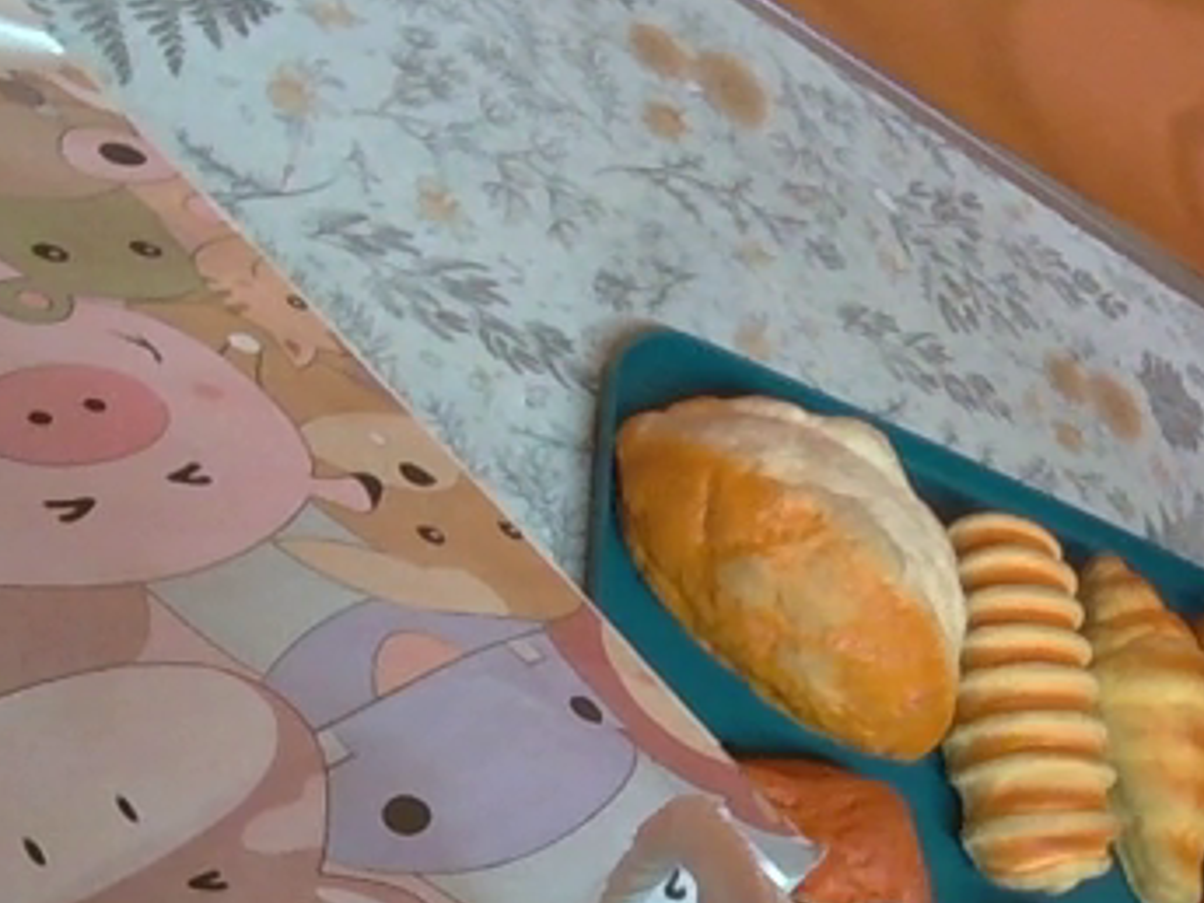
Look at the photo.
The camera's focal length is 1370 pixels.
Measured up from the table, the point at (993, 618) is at 4 cm.
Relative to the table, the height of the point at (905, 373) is 0 cm.
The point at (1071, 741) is 5 cm above the table.
